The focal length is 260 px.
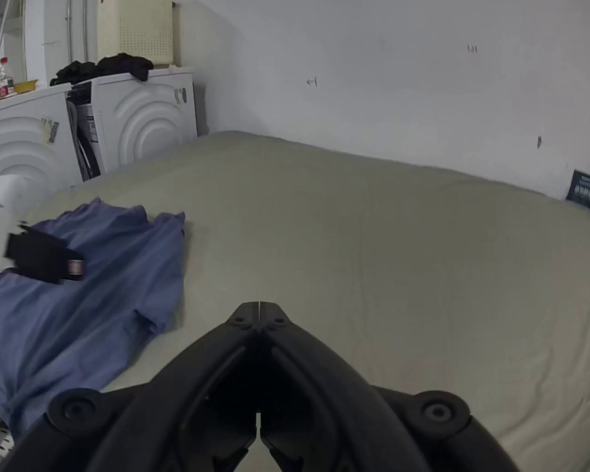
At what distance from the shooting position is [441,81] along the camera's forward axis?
29.41 inches

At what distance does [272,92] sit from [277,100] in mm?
42

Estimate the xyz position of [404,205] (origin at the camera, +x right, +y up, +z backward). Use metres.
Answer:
(0.260, 0.066, -0.587)

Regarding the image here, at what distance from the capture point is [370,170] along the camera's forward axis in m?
0.785

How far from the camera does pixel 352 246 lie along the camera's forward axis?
0.450 meters

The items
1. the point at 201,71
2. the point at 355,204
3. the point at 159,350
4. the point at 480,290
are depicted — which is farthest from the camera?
the point at 201,71

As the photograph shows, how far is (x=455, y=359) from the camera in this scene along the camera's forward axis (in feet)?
0.865

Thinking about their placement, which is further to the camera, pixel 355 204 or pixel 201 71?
pixel 201 71

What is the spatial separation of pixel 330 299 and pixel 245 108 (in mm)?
1100

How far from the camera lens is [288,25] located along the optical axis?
2.797 feet

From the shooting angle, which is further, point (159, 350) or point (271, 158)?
point (271, 158)

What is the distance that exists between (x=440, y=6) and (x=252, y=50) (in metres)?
0.838

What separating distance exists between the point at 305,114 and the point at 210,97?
21.97 inches

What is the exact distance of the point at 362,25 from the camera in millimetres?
747

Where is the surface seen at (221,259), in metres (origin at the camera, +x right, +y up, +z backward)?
(-0.115, -0.040, -0.406)

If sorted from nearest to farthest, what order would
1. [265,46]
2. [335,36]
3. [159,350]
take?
[159,350]
[335,36]
[265,46]

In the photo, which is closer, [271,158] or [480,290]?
[480,290]

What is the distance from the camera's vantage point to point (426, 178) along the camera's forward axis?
2.448 ft

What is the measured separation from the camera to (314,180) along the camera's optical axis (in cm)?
69.4

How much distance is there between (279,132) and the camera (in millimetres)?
1141

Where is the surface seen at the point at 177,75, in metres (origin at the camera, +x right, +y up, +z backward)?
(-0.528, 0.722, -0.951)

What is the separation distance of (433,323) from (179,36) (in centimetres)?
165.9

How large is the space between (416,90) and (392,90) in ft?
0.306
